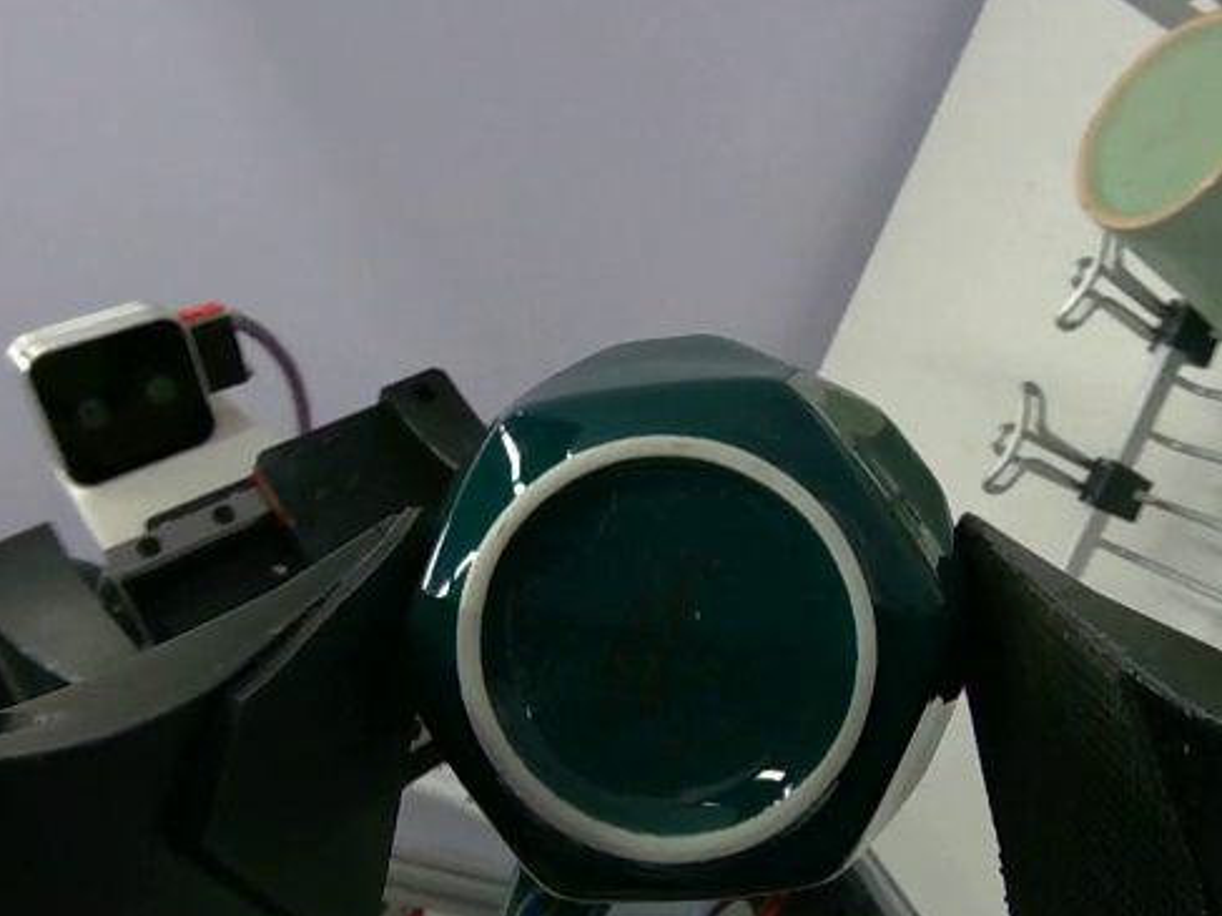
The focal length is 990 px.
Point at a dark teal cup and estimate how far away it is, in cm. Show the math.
Location: (688, 598)
Opposite edges: (422, 707), (951, 568)
Size in the image = √((951 - 422)² + (707 - 568)²) = 547 px
True size ≈ 6.0 cm
Depth = focal length × true size / size in the image = 990 × 6.0 / 547 = 10.9 cm
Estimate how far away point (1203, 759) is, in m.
0.069
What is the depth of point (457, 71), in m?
0.736
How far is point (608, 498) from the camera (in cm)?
10.4
